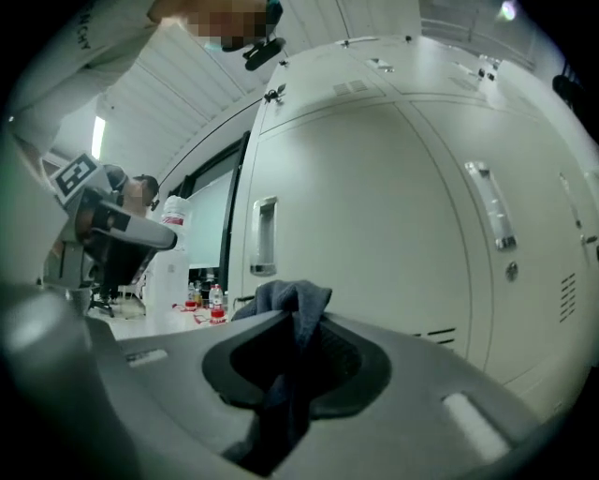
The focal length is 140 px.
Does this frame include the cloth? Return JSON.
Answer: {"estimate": true}
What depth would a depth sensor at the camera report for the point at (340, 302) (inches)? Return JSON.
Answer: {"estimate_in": 5.1}
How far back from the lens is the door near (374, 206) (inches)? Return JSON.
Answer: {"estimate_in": 5.4}
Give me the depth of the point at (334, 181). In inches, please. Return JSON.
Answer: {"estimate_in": 6.4}
